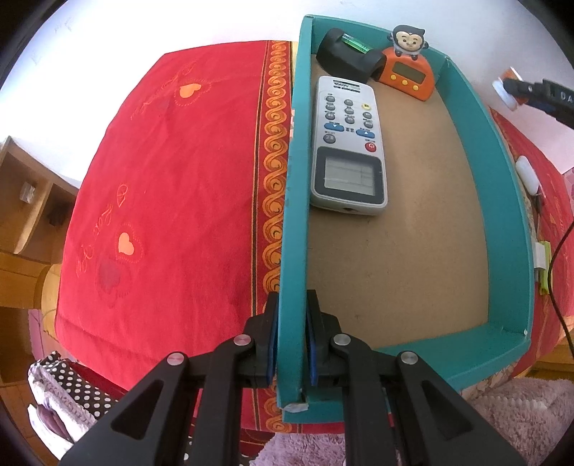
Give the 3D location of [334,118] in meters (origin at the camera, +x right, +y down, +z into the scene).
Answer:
(0.032, -0.090, 0.143)

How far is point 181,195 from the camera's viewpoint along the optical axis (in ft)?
0.469

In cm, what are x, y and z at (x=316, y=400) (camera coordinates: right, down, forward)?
(1.0, 6.3, 6.9)

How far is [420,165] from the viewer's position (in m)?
0.155

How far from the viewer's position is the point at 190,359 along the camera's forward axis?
6.8 cm

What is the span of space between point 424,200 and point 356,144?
70 millimetres

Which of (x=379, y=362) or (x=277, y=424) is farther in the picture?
(x=277, y=424)

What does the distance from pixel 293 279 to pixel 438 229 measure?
131 mm

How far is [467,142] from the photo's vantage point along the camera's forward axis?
6.16 inches

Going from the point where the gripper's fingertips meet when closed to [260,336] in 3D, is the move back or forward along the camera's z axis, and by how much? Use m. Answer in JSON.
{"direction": "back", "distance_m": 0.051}

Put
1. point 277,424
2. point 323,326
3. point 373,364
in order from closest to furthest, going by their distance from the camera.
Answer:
point 373,364, point 323,326, point 277,424

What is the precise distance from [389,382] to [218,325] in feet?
0.336

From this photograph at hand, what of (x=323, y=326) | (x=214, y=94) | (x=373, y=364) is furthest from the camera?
(x=214, y=94)

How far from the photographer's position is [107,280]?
0.416 feet

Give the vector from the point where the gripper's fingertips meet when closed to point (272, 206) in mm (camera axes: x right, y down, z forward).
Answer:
(-12, -57, 11)

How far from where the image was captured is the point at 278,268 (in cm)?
13.3

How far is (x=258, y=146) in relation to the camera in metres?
0.153

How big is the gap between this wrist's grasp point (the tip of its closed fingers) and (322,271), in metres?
0.025

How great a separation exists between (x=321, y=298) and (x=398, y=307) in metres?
0.053

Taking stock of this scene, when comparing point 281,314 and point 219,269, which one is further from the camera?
point 219,269

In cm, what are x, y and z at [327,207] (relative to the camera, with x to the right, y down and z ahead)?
(2.2, -2.0, 13.4)

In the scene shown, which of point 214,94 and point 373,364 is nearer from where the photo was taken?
point 373,364

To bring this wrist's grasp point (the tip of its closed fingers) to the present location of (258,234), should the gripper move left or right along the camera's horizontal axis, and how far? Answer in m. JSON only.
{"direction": "left", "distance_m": 0.021}

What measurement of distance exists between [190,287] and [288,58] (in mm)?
247

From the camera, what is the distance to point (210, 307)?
127 mm

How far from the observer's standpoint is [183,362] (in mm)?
61

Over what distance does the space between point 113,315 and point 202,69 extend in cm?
26.3
